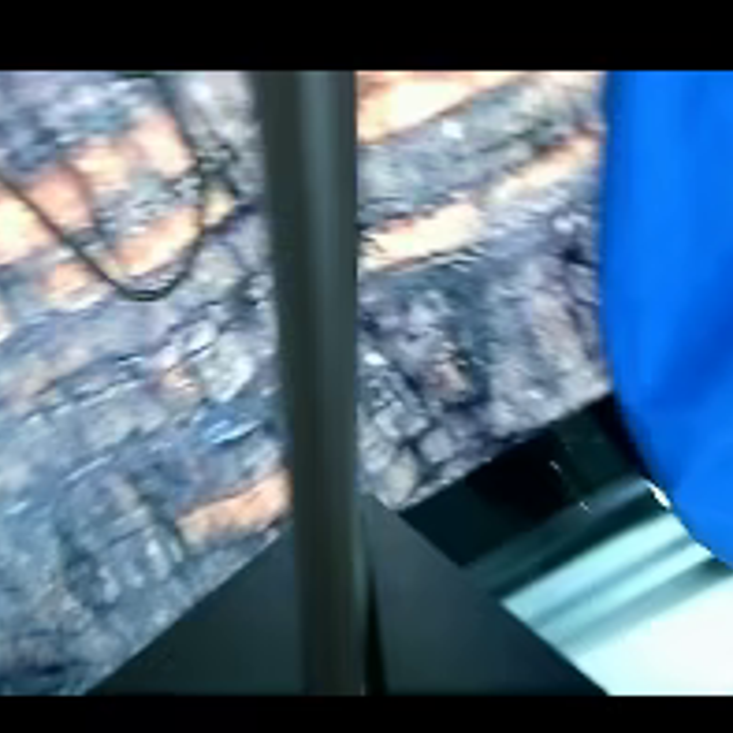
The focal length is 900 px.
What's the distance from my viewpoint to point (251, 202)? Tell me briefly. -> Close to 34.5 centimeters.
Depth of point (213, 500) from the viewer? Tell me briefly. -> Estimated at 38.1 centimeters.
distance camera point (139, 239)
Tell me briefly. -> The camera is 34.6 centimeters from point (139, 239).
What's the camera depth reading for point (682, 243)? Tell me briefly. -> I'd say 33.3 centimeters.
